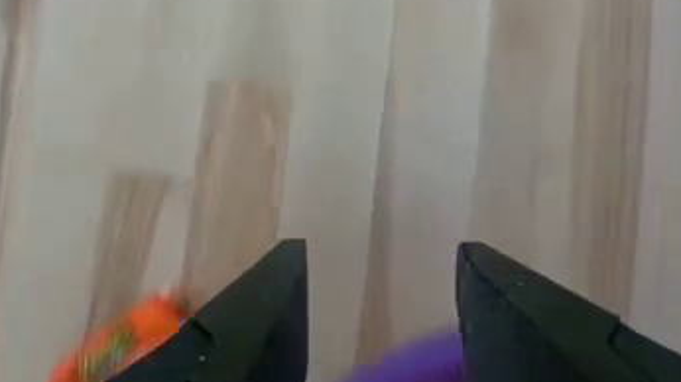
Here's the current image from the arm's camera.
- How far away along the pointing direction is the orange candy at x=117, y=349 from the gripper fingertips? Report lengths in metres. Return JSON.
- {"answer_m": 0.147}
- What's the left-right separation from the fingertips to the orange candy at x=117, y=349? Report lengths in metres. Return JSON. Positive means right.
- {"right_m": -0.107}
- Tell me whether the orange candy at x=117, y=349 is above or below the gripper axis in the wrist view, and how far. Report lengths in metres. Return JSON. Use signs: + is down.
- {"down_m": 0.127}
